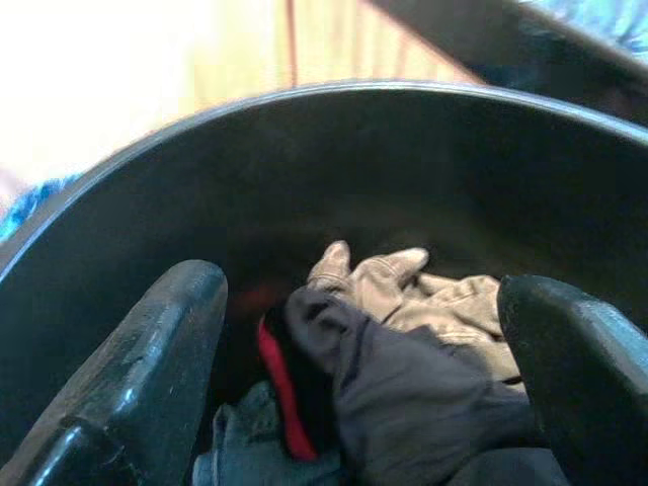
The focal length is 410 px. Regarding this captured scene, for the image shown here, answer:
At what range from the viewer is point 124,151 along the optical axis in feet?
0.611

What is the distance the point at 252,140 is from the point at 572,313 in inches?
7.34

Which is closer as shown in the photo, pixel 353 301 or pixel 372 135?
pixel 372 135

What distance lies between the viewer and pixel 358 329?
10.24 inches

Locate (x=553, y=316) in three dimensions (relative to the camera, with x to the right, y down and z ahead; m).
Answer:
(0.044, 0.015, 0.080)

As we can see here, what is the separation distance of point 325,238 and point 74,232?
0.179 metres

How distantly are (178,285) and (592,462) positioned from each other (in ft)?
0.267

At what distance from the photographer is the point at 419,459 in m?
0.202

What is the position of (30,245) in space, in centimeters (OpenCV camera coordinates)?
(-11.1, 0.2, 15.3)

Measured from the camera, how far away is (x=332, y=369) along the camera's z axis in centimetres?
25.9

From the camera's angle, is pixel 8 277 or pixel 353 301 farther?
pixel 353 301

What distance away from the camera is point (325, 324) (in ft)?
0.886

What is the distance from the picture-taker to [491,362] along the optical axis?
0.812 feet

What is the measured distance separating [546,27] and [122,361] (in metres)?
0.472

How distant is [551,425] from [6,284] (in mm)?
175

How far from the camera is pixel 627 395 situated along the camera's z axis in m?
0.063

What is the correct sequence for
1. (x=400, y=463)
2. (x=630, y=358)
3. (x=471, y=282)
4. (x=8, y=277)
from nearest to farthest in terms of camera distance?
(x=630, y=358) → (x=8, y=277) → (x=400, y=463) → (x=471, y=282)

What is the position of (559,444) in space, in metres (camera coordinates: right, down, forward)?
(0.045, 0.040, 0.079)

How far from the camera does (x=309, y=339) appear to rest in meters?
0.270

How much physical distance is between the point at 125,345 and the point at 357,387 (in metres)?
0.195

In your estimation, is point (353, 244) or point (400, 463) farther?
point (353, 244)

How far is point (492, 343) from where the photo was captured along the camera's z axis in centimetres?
26.9

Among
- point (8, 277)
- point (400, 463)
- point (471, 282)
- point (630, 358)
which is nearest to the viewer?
point (630, 358)
